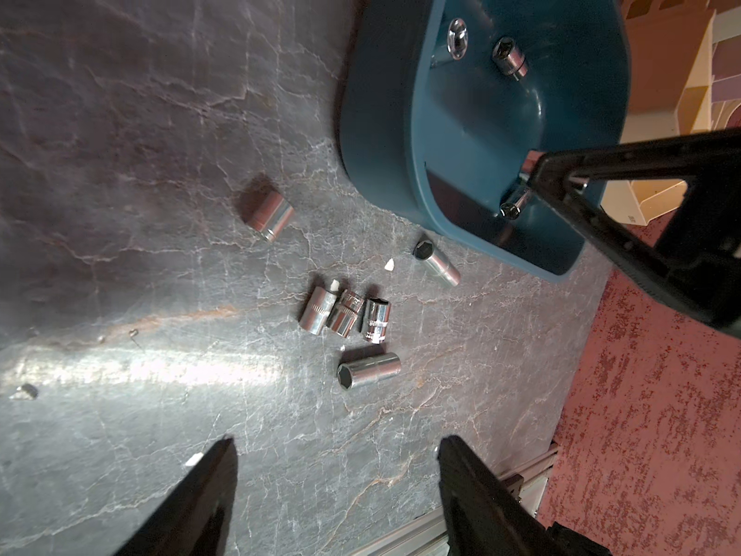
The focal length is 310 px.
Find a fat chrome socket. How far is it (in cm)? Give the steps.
Location: (376, 315)
Edges: (372, 343), (379, 298)
Apparent span = √((379 - 372)² + (343 - 298)²) = 46 px
Actual span ≈ 2.8 cm
Depth = focal length × actual span / apparent span = 310 × 2.8 / 46 = 18.9 cm
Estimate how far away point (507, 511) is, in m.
0.065
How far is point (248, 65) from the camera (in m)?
0.137
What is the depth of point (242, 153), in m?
0.144
